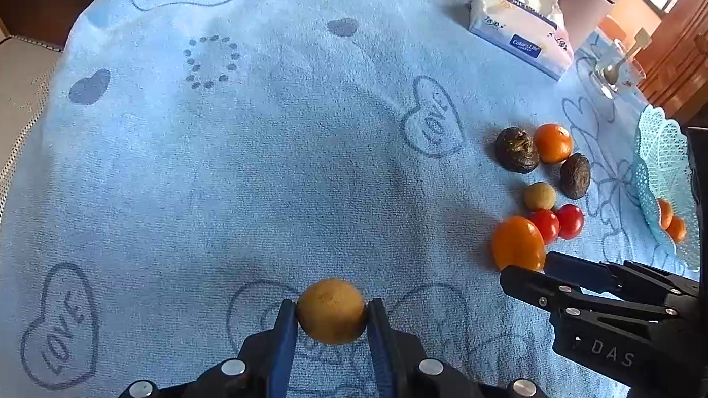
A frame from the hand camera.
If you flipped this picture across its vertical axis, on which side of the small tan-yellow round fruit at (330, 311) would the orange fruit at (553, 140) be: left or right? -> left
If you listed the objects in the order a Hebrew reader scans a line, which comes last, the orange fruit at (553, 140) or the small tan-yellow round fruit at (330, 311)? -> the small tan-yellow round fruit
